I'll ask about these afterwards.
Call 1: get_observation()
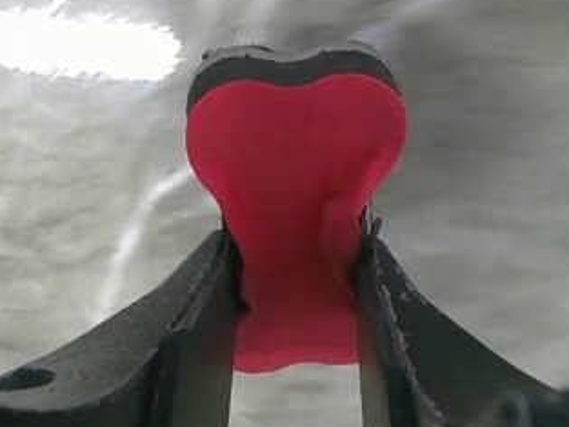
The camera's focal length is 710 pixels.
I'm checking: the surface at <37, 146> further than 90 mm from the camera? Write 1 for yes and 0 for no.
1

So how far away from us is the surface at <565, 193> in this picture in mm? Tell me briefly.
The camera is 192 mm from the surface at <565, 193>.

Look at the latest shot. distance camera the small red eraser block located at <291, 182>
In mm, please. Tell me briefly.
Roughly 122 mm from the viewpoint.

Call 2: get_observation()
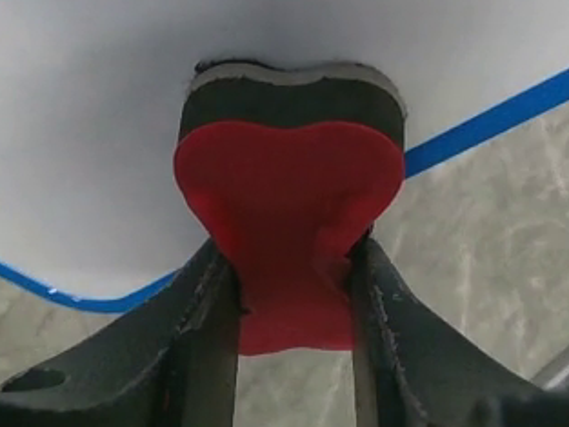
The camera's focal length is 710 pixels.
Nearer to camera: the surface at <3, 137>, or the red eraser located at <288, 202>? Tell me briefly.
Closer: the red eraser located at <288, 202>

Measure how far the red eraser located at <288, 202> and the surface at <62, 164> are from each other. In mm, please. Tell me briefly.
My estimate is 58 mm.

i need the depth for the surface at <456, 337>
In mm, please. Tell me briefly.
It's 94 mm away.

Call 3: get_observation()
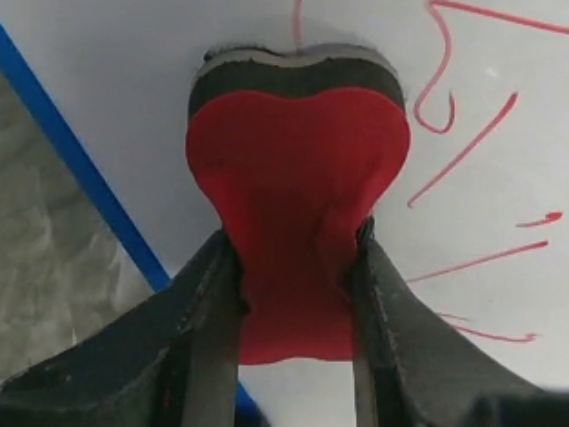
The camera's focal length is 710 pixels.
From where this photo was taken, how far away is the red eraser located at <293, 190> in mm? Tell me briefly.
It's about 128 mm away.

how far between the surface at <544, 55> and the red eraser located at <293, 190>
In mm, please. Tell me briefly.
Around 56 mm, point to point.

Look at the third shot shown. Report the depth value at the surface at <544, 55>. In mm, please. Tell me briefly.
About 134 mm.

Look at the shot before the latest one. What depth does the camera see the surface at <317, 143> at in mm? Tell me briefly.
Maybe 117 mm.

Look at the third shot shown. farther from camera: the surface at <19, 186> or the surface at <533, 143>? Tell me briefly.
Looks like the surface at <19, 186>.

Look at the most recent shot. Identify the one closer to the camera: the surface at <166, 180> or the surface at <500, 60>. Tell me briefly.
The surface at <500, 60>, by the look of it.

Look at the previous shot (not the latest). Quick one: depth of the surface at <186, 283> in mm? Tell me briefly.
I'd estimate 115 mm.

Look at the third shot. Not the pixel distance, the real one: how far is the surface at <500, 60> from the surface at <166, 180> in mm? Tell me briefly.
~76 mm

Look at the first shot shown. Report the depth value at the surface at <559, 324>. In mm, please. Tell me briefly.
Estimated at 216 mm.

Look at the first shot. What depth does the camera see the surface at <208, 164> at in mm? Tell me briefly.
Roughly 120 mm.

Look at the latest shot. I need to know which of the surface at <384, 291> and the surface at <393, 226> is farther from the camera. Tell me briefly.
The surface at <393, 226> is the more distant one.

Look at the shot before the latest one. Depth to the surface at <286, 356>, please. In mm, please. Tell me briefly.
It's about 277 mm away.

